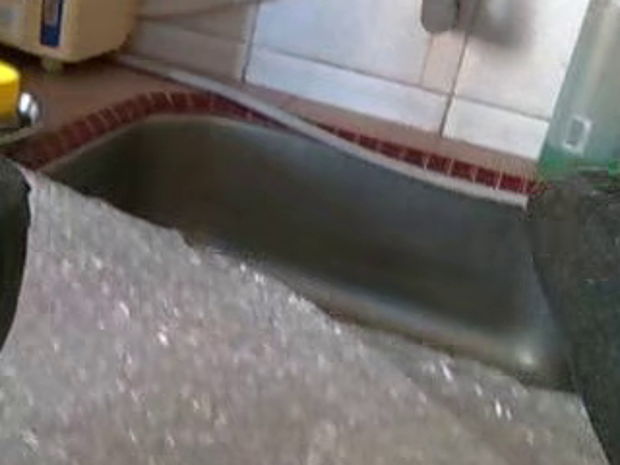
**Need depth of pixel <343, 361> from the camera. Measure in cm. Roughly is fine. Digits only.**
29

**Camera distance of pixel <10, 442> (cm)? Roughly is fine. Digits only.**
24

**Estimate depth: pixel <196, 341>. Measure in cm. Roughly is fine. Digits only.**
28

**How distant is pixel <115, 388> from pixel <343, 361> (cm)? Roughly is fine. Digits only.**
8

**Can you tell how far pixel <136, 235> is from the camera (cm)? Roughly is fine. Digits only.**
34

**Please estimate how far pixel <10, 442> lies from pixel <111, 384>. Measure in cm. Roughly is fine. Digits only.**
4

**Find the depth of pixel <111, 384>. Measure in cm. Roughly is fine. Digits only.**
27

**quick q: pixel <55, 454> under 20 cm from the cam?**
No.

